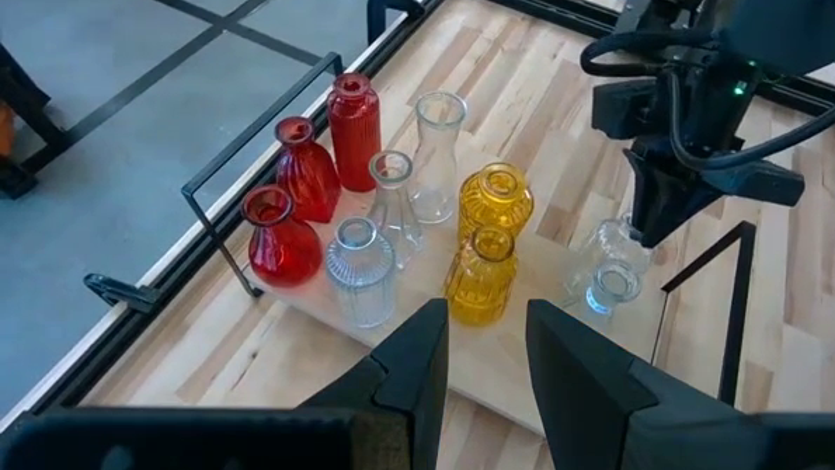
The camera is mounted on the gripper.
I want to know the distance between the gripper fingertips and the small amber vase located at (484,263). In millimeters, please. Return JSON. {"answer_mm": 264}
